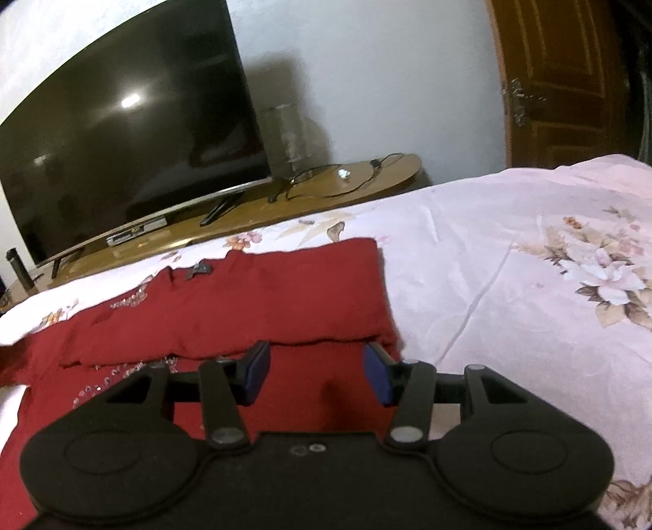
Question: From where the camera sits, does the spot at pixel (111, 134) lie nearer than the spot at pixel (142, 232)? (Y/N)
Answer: Y.

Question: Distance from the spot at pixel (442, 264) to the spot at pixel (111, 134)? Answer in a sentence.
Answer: A string stretched from the spot at pixel (111, 134) to the spot at pixel (442, 264) would measure 39.3 in.

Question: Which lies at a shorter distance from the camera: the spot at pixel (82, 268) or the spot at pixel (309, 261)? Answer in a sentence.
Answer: Depth-wise, of the spot at pixel (82, 268) and the spot at pixel (309, 261), the nearer is the spot at pixel (309, 261).

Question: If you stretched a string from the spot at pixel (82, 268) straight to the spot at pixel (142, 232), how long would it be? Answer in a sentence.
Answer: The estimated distance from the spot at pixel (142, 232) to the spot at pixel (82, 268) is 11.3 in.

